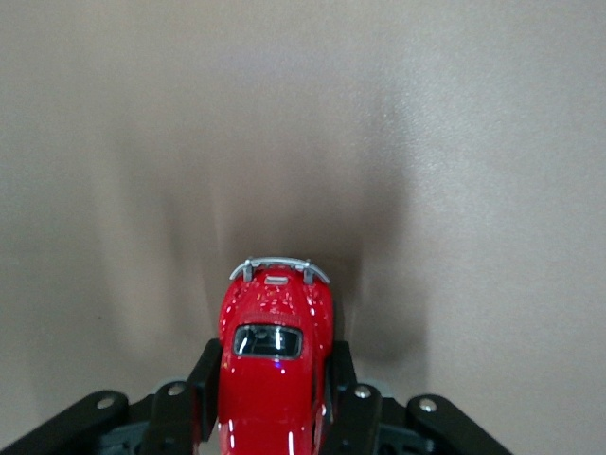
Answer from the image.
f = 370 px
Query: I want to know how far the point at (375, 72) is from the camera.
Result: approximately 0.133 m
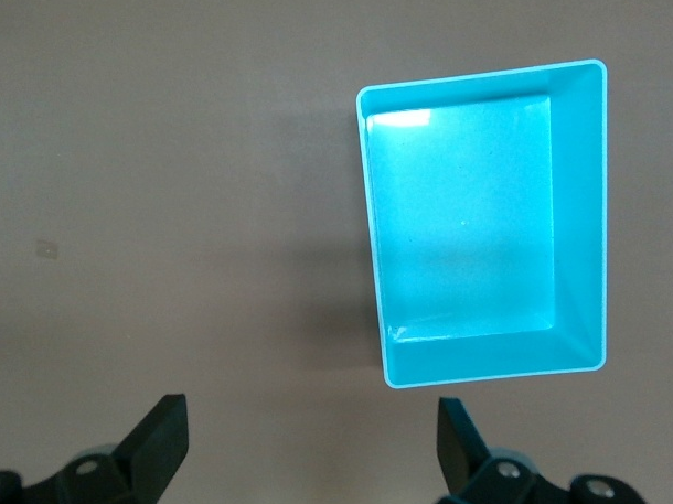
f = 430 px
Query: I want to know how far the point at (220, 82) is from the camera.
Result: approximately 0.513 m
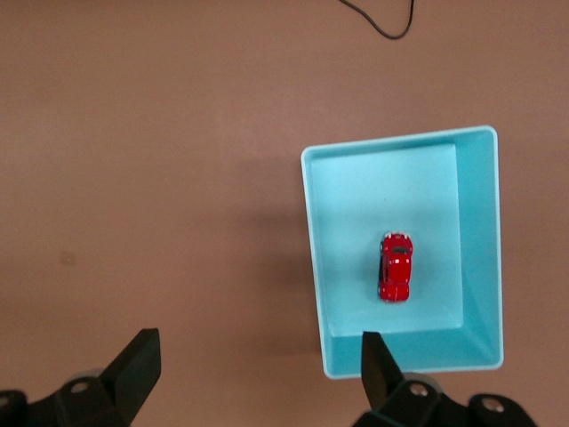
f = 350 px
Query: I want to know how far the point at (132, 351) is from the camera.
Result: approximately 0.128 m
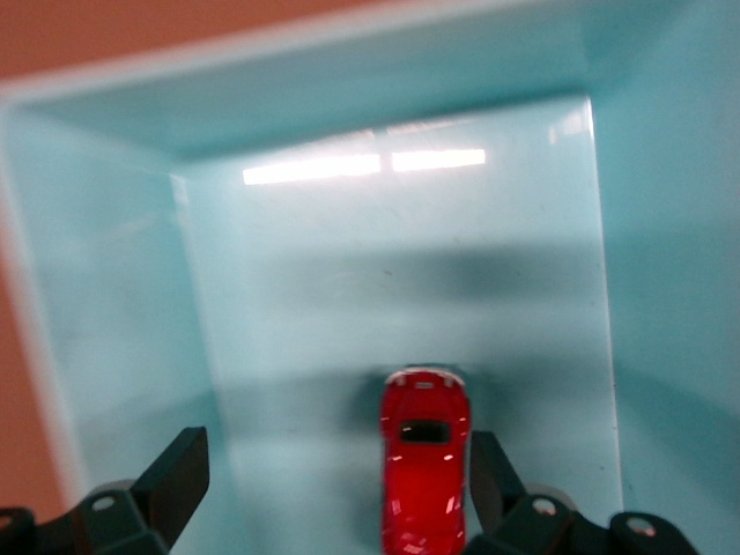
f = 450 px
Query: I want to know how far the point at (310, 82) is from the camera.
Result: approximately 0.158 m
